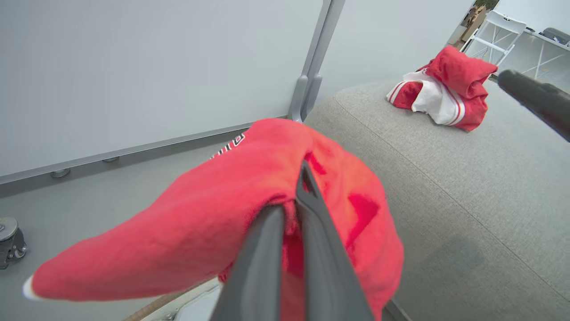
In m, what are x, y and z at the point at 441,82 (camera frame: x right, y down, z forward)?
(0.284, -0.128, 0.393)

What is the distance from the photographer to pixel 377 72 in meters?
0.986

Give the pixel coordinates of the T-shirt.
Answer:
(214, 214)

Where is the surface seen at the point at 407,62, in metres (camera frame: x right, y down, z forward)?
(0.597, -0.447, 1.073)

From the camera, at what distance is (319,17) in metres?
0.607

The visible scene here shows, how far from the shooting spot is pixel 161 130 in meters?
0.547

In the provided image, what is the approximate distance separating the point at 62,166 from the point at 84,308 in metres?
0.300

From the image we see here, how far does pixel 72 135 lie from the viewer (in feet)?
1.405

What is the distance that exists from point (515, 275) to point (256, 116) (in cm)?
66.6

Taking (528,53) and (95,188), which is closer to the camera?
(95,188)

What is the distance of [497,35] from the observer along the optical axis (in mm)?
2716

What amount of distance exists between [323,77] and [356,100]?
38.8 centimetres

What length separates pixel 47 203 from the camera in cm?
45.1

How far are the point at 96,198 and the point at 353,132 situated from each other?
1.958 feet

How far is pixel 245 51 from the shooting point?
0.541 m

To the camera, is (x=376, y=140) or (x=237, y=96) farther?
(x=237, y=96)

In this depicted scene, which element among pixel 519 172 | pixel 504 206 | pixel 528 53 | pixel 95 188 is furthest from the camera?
pixel 528 53

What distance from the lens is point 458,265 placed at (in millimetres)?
302
